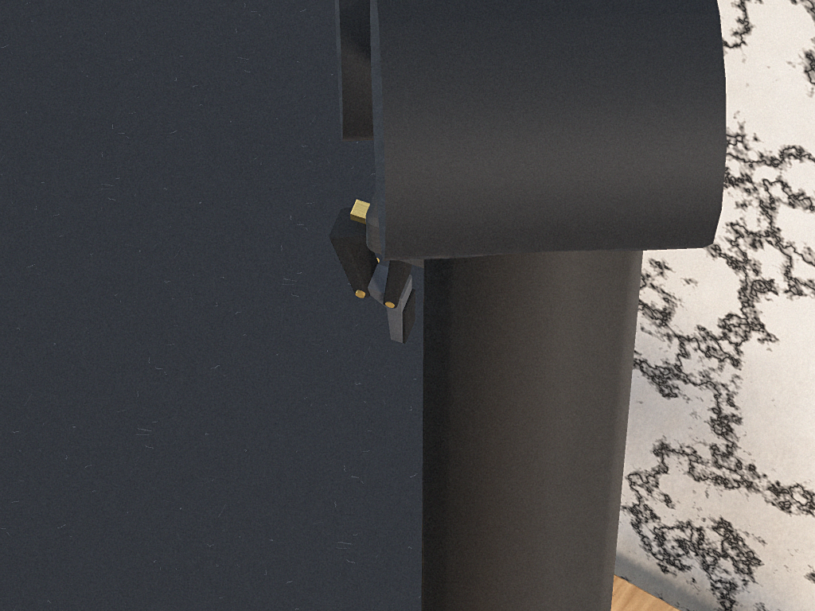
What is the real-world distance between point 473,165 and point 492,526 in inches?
6.26

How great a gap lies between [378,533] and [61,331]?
41.1cm

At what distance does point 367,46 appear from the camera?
3.050ft

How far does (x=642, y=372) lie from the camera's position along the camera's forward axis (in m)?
1.257

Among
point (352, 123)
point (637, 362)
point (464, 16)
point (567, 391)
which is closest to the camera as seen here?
point (464, 16)

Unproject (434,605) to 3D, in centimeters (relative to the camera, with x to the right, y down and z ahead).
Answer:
(0.9, 10.0, 83.5)

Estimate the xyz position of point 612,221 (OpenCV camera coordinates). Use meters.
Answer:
(0.056, -0.023, 0.682)

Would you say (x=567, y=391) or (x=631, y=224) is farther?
(x=567, y=391)

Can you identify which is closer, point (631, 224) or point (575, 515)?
point (631, 224)

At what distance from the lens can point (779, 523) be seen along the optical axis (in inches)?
49.99

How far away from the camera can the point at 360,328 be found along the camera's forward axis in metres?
2.551

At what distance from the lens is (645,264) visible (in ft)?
3.939

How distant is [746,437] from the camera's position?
1.241 m

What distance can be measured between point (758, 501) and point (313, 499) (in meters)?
1.172

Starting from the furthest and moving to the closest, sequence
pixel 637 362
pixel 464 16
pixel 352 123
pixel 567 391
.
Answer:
pixel 637 362 > pixel 352 123 > pixel 567 391 > pixel 464 16

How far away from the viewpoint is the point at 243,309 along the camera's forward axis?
8.422 feet

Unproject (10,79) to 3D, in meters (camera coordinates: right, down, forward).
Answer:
(-0.442, -0.252, 2.792)

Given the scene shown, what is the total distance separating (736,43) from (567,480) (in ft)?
1.161

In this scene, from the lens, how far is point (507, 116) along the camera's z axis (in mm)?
664

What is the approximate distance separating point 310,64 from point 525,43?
2158mm

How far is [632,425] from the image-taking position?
4.233ft

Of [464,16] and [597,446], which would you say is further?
[597,446]

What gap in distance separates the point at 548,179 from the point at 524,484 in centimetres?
13.2
